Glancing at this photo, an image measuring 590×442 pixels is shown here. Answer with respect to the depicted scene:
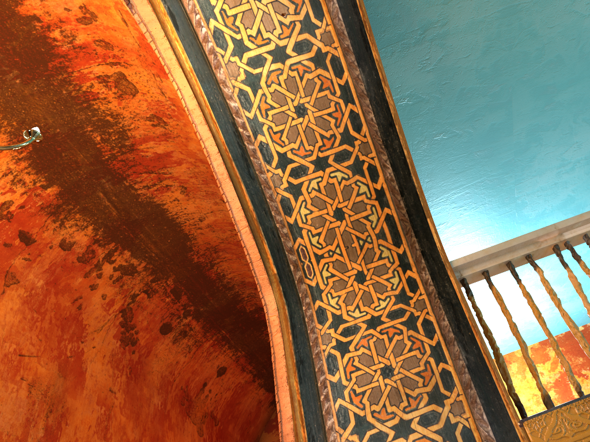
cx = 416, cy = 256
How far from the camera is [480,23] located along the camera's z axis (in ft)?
11.5

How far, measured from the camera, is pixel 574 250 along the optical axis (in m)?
3.16

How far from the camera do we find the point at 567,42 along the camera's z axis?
3823 millimetres

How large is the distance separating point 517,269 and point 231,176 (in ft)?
12.1

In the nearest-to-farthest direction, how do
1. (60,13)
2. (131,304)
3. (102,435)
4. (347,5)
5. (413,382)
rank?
(413,382)
(347,5)
(60,13)
(102,435)
(131,304)

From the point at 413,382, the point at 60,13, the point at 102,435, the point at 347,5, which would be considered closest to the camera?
the point at 413,382

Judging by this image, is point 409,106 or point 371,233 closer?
point 371,233

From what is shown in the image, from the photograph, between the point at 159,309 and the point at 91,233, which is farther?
the point at 159,309

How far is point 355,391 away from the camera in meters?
2.72

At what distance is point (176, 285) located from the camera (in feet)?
17.5

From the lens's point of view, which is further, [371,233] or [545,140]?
[545,140]

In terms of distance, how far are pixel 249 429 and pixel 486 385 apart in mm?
5554

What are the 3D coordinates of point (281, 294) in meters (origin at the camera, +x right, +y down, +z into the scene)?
(-0.85, 0.25, 3.19)

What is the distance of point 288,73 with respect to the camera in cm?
301

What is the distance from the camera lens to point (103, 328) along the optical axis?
4675mm

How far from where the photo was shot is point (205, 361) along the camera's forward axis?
6052mm

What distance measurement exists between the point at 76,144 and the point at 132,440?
8.94 ft

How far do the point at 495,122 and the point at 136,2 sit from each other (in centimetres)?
268

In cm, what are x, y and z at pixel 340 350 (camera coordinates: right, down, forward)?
(-42, 56, 291)

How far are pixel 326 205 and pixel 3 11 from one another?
2581 millimetres

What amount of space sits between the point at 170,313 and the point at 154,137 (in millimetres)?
2088

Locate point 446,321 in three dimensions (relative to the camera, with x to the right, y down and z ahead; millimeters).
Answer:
(201, 385, 2894)

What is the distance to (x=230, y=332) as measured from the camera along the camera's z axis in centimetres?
621
